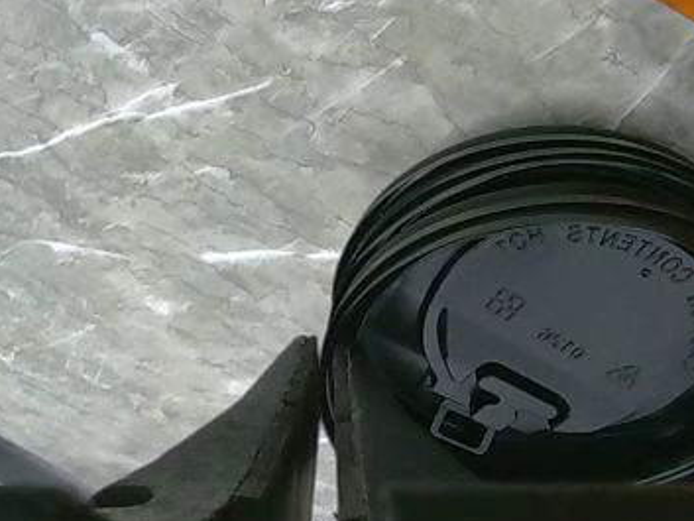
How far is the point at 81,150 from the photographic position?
0.610 feet

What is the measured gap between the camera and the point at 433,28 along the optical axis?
0.489 ft

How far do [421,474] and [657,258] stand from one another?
0.08 m

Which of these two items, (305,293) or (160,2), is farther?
(305,293)

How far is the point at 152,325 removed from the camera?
225 mm

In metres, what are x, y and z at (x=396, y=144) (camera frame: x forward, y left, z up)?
(0.168, -0.011, 0.025)

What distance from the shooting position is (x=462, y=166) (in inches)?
5.68

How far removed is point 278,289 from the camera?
0.674ft

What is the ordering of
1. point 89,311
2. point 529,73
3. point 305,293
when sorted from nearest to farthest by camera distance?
point 529,73, point 305,293, point 89,311

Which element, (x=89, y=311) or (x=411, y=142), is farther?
(x=89, y=311)

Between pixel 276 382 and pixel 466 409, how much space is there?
6.4cm

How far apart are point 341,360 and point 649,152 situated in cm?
6.8

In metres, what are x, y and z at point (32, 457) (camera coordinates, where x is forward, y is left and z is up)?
(0.295, 0.120, -0.075)

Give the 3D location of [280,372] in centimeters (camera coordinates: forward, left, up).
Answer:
(12.4, 1.1, -1.8)

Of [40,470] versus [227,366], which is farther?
[40,470]

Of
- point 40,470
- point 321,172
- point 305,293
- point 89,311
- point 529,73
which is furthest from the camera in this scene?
point 40,470

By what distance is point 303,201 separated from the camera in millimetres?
184

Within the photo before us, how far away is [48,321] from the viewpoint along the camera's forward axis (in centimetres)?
23.3

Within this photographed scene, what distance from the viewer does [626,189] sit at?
0.13 meters

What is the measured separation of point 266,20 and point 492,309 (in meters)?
0.07

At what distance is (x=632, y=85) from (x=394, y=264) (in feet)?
0.19

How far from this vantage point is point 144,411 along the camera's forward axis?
0.839 ft

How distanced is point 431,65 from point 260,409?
0.08 m
